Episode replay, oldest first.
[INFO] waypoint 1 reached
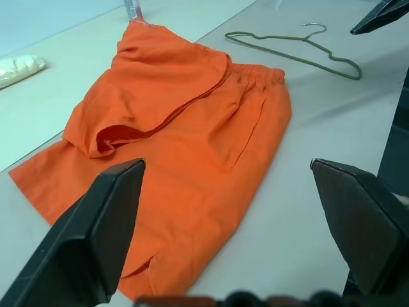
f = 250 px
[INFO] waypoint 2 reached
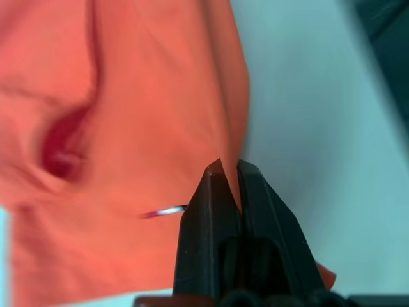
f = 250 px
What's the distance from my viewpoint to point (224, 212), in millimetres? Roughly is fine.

66 mm.

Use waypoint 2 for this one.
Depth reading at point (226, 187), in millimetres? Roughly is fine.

73 mm.

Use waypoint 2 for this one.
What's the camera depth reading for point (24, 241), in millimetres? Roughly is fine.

182 mm.

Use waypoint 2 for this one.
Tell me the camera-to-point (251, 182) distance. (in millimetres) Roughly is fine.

72 mm.

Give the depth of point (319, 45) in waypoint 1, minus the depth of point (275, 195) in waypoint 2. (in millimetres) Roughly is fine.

404 mm.

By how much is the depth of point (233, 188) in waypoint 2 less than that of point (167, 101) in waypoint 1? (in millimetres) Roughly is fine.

295 mm.

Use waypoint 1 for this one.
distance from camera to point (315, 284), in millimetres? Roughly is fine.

194 mm.

